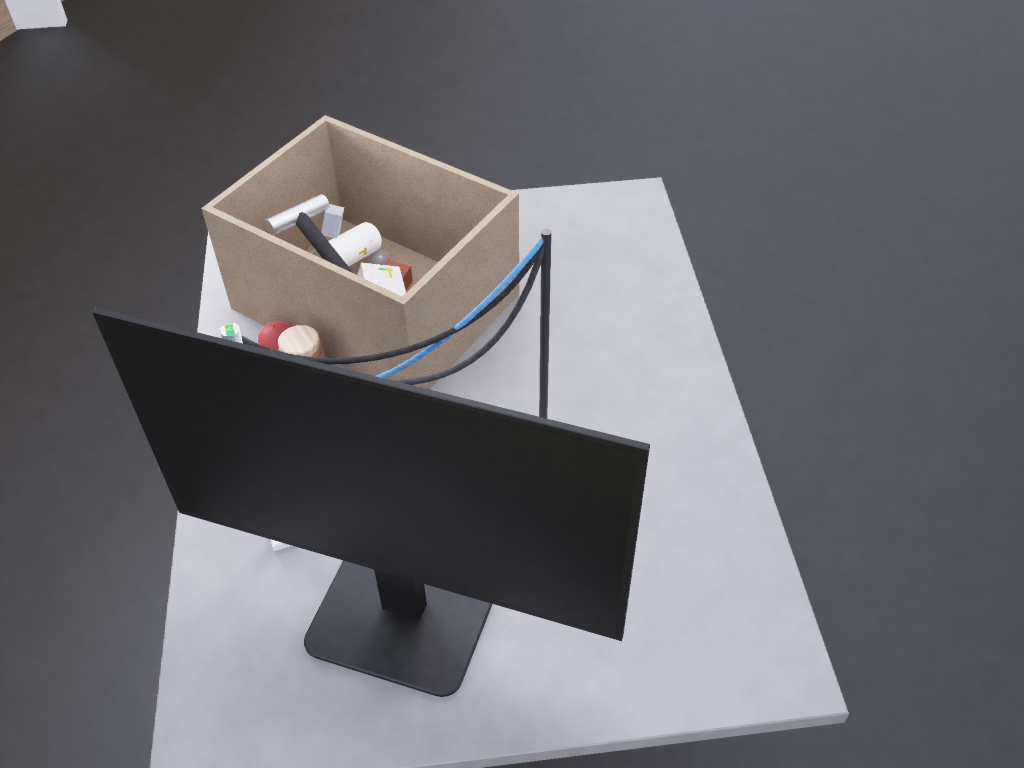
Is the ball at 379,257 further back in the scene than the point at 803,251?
no
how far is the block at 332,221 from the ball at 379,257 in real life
Close to 0.12m.
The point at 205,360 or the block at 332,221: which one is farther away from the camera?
The block at 332,221 is deeper.
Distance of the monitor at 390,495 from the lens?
Looks like 1.18m.
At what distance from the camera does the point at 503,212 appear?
I'd estimate 1.65m.
